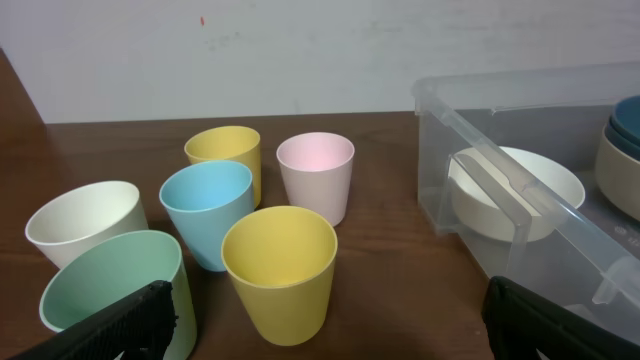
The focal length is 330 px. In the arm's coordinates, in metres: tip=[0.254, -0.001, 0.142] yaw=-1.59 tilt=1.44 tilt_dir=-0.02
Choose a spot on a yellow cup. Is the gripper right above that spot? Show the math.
Yellow cup: at (281, 241)
Where the gripper would land: below the picture
Gap right in the picture: about -0.032 m
Gap up in the picture: about 0.123 m
Picture right, in the arm's axes = (cos(yaw), sin(yaw)) = (cos(-1.59), sin(-1.59)) = (-0.019, -1.000)
Picture up, in the arm's axes = (-sin(yaw), cos(yaw)) = (1.000, -0.019)
Move = gap right * picture right + gap up * picture up = -0.032 * (-0.019, -1.000) + 0.123 * (1.000, -0.019) = (0.124, 0.030) m
Target = tip + move = (0.254, -0.001) + (0.124, 0.030) = (0.378, 0.029) m
Length of the move = sqrt(0.124^2 + 0.030^2) = 0.128 m
Lined up (within 0.02 m)? 0.128 >= 0.02, so no
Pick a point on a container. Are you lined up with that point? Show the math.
Container: at (536, 110)
Where the gripper would land: below the picture
Gap right in the picture: about 0.230 m
Gap up in the picture: about 0.269 m
Picture right, in the arm's axes = (cos(yaw), sin(yaw)) = (cos(-1.59), sin(-1.59)) = (-0.019, -1.000)
Picture up, in the arm's axes = (-sin(yaw), cos(yaw)) = (1.000, -0.019)
Move = gap right * picture right + gap up * picture up = 0.230 * (-0.019, -1.000) + 0.269 * (1.000, -0.019) = (0.265, -0.235) m
Target = tip + move = (0.254, -0.001) + (0.265, -0.235) = (0.519, -0.236) m
Length of the move = sqrt(0.265^2 + (-0.235)^2) = 0.354 m
Lined up (within 0.02 m)? 0.354 >= 0.02, so no
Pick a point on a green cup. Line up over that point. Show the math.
Green cup: at (136, 259)
Where the gripper would land: below the picture
Gap right in the picture: about -0.135 m
Gap up in the picture: about 0.100 m
Picture right, in the arm's axes = (cos(yaw), sin(yaw)) = (cos(-1.59), sin(-1.59)) = (-0.019, -1.000)
Picture up, in the arm's axes = (-sin(yaw), cos(yaw)) = (1.000, -0.019)
Move = gap right * picture right + gap up * picture up = -0.135 * (-0.019, -1.000) + 0.100 * (1.000, -0.019) = (0.103, 0.133) m
Target = tip + move = (0.254, -0.001) + (0.103, 0.133) = (0.357, 0.132) m
Length of the move = sqrt(0.103^2 + 0.133^2) = 0.168 m
Lined up before the move (within 0.02 m)? 0.168 >= 0.02, so no
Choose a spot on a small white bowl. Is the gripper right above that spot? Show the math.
Small white bowl: at (481, 215)
Where the gripper would land: below the picture
Gap right in the picture: about 0.128 m
Gap up in the picture: about 0.142 m
Picture right, in the arm's axes = (cos(yaw), sin(yaw)) = (cos(-1.59), sin(-1.59)) = (-0.019, -1.000)
Picture up, in the arm's axes = (-sin(yaw), cos(yaw)) = (1.000, -0.019)
Move = gap right * picture right + gap up * picture up = 0.128 * (-0.019, -1.000) + 0.142 * (1.000, -0.019) = (0.140, -0.131) m
Target = tip + move = (0.254, -0.001) + (0.140, -0.131) = (0.394, -0.132) m
Length of the move = sqrt(0.140^2 + (-0.131)^2) = 0.192 m
Lined up (within 0.02 m)? 0.192 >= 0.02, so no
